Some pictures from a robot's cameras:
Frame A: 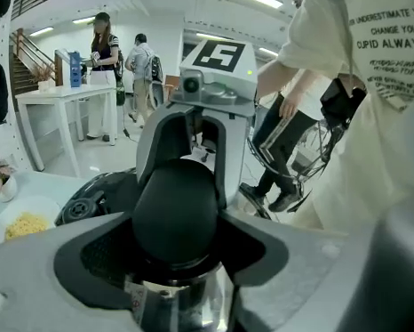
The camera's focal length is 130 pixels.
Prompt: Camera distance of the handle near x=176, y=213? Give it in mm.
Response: 95 mm

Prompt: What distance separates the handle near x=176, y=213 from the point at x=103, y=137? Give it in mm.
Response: 1937 mm

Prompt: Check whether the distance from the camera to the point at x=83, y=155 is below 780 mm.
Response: No

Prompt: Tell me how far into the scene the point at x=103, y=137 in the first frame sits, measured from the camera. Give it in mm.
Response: 1425 mm

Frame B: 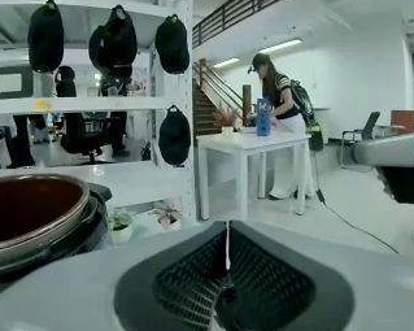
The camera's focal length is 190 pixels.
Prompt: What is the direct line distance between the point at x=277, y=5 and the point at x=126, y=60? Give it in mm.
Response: 3699 mm

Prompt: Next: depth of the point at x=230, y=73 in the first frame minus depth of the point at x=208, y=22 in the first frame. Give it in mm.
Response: -2703 mm

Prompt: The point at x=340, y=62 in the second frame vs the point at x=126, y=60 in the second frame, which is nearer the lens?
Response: The point at x=126, y=60 in the second frame

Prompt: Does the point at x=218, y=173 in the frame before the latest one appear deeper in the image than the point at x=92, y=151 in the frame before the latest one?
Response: No

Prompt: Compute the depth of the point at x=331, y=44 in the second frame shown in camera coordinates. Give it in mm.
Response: 3176 mm

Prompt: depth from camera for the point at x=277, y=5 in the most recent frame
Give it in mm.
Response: 2770 mm

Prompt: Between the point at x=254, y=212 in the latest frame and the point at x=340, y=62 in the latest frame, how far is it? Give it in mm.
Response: 3628 mm

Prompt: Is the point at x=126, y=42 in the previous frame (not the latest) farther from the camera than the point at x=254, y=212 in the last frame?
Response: Yes

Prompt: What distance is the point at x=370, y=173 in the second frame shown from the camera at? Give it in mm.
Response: 2506 mm

